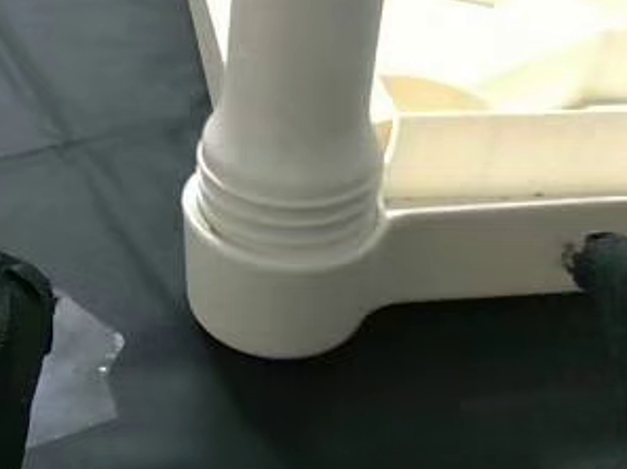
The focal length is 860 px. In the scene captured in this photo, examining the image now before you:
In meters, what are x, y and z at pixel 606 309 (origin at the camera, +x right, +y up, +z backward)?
(0.034, -0.009, -0.101)

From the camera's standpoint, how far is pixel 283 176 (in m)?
0.209

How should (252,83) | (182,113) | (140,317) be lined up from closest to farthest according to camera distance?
(252,83) → (140,317) → (182,113)

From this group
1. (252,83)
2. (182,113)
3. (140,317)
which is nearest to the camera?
(252,83)

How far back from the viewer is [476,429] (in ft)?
0.746

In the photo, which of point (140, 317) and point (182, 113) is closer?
point (140, 317)

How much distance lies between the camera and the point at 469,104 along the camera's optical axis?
0.875 ft

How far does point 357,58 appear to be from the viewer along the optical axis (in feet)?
0.652

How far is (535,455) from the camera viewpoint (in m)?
0.223

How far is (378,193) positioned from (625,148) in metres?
0.074

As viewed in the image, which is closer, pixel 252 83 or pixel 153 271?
pixel 252 83

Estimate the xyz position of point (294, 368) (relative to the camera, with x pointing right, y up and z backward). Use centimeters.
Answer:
(-0.6, -3.7, -23.8)

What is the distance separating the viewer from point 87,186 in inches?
11.52

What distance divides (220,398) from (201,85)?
0.542 ft

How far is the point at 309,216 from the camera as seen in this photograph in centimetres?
21.3

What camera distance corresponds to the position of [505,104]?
0.282 m

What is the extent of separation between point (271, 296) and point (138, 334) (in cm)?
4.4

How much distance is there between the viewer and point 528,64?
0.287 metres

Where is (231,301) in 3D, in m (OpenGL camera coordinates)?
(-0.022, -0.018, -0.228)

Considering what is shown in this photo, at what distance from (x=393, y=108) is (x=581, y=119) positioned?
52 millimetres

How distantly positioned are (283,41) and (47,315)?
0.364 feet

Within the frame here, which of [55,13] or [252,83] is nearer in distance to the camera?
[252,83]

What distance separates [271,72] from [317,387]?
0.087 meters
